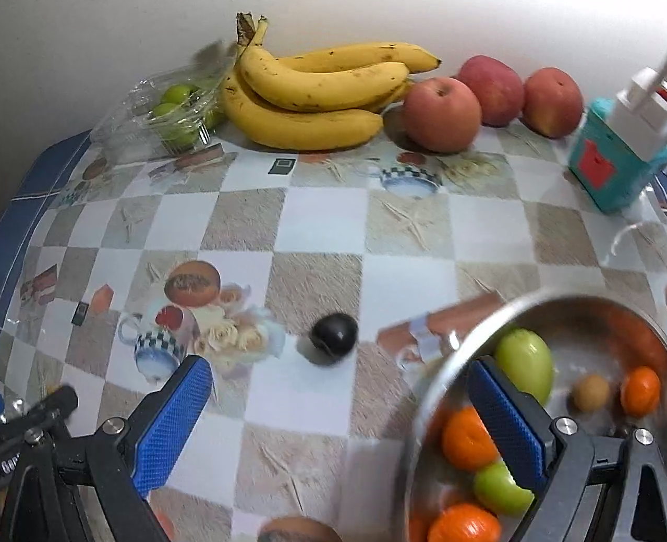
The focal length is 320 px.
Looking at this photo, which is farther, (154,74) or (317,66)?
(154,74)

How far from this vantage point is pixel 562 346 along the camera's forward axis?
0.574 ft

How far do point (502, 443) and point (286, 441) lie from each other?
13.9 cm

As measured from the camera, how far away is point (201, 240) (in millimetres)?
254

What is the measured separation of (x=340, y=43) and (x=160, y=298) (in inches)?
13.17

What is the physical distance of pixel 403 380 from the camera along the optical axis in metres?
0.186

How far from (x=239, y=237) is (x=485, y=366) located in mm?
208

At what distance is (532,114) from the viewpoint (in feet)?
0.872

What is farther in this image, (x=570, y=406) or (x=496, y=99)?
(x=496, y=99)

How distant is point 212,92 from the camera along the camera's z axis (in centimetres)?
28.0

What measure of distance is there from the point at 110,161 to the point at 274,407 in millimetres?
398

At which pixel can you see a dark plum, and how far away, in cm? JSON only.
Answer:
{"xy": [334, 334], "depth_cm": 18.4}

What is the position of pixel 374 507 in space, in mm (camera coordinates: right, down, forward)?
(24, 140, 151)

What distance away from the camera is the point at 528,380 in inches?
5.64

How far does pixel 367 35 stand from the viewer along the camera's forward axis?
0.971 feet

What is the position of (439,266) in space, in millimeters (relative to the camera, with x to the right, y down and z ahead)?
(75, -3, 218)

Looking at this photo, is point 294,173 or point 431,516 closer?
point 431,516

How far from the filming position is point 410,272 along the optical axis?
218 millimetres

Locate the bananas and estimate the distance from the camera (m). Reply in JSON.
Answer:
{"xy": [318, 93], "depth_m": 0.247}
